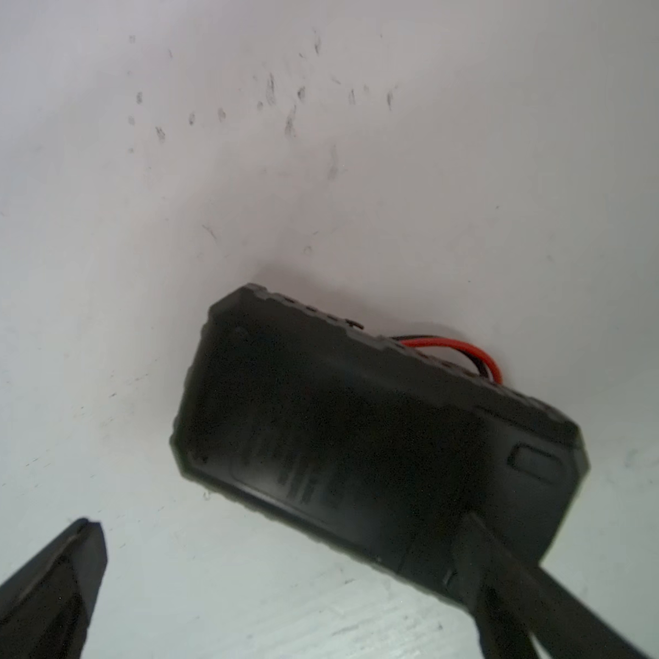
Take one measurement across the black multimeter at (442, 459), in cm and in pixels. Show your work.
Real span ≈ 7.9 cm
Edges: (378, 567), (498, 368)
Apparent span = √((498 - 378)² + (567 - 368)²) = 232 px
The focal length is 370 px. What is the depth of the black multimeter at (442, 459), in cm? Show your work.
Depth = focal length · real span / apparent span = 370 · 7.9 / 232 = 12.6 cm
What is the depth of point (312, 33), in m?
0.174
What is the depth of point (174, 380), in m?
0.171
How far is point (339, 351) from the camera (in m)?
0.117
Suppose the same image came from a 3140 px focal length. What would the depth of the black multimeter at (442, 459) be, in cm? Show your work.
Depth = focal length · real span / apparent span = 3140 · 7.9 / 232 = 106.9 cm
